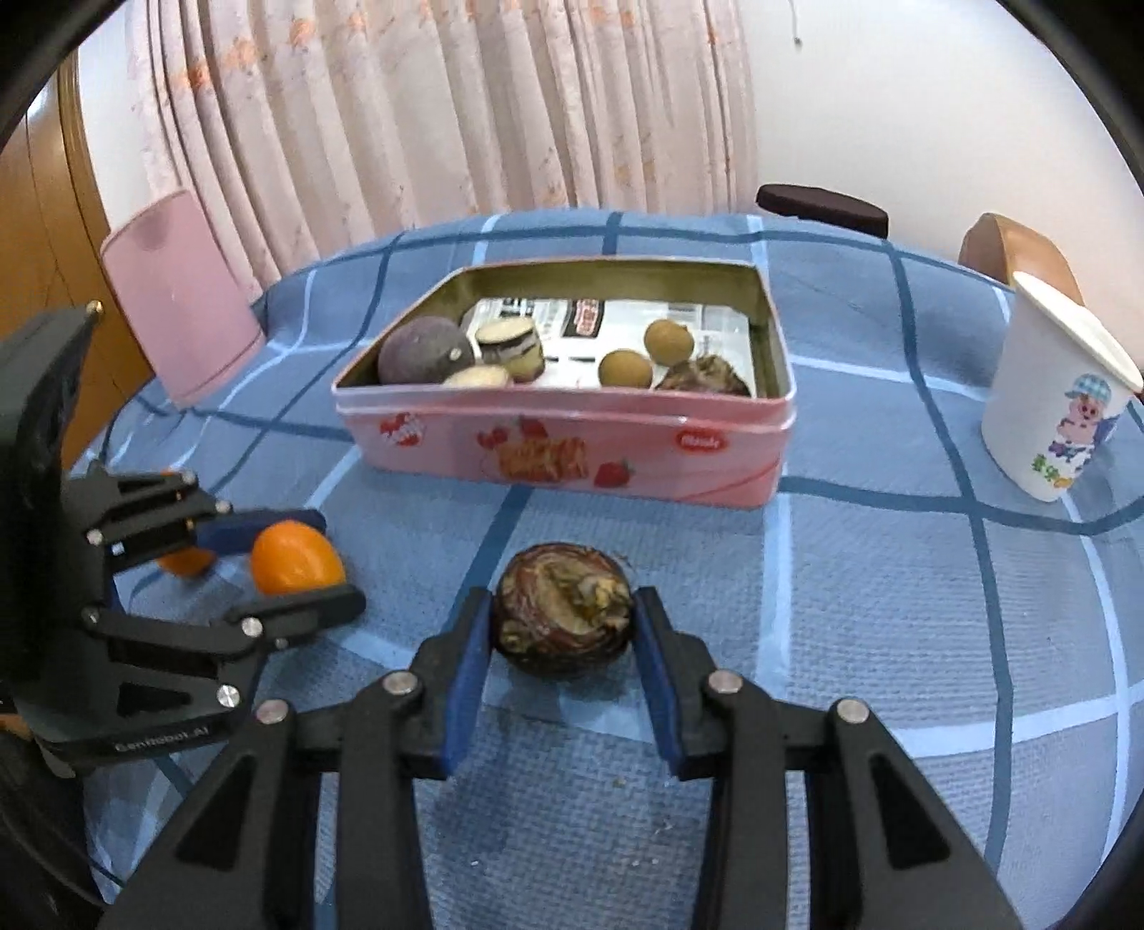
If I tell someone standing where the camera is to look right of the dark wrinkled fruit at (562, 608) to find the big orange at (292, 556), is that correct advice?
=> No.
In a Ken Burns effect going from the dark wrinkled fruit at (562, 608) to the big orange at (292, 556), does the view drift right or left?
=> Left.
